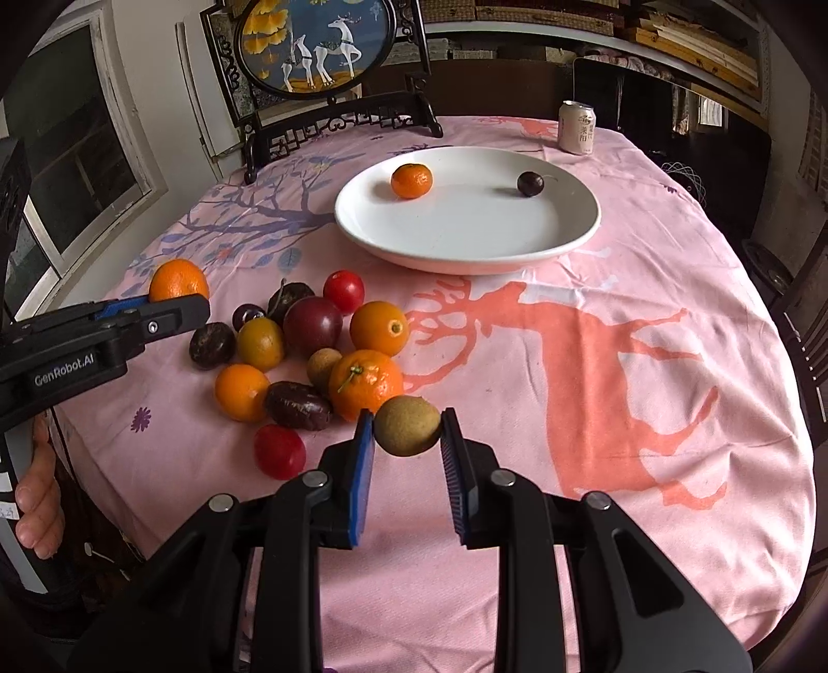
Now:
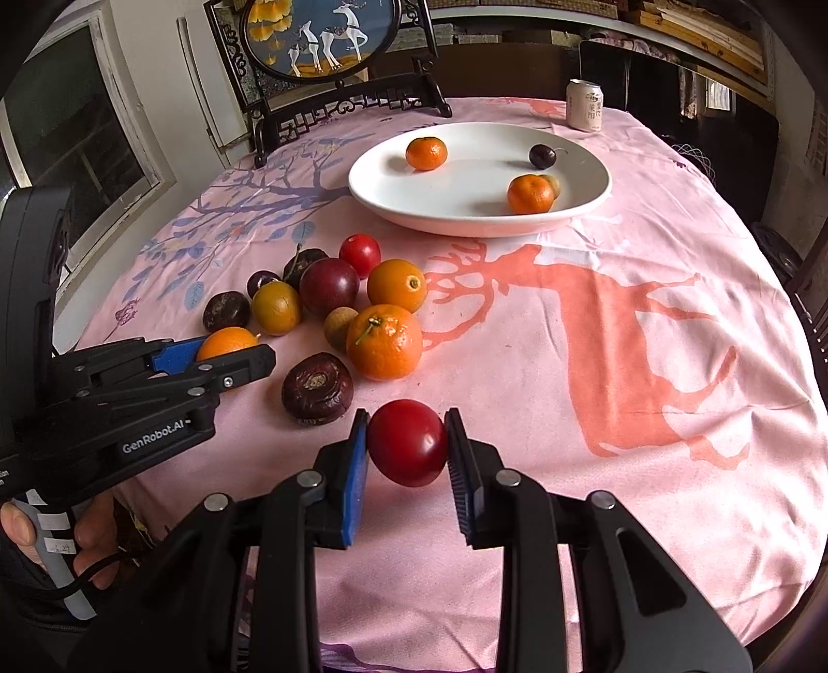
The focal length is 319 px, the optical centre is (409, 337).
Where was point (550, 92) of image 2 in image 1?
[543, 110]
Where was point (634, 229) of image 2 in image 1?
[621, 263]
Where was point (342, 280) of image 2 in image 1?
[325, 320]
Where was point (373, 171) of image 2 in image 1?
[359, 200]
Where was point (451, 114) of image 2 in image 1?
[441, 134]
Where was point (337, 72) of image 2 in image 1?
[330, 88]
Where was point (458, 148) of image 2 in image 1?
[447, 173]
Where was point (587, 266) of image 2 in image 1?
[572, 305]
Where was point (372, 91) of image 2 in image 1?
[364, 108]
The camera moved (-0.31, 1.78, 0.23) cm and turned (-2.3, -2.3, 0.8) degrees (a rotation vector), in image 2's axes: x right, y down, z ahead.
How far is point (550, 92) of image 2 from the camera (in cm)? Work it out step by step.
Match in image 1: (543, 110)
Lens distortion: too large to triangulate
Depth ≈ 82.9 cm
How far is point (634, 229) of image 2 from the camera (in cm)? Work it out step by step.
Match in image 1: (621, 263)
Lens distortion: too large to triangulate
Depth ≈ 21.6 cm
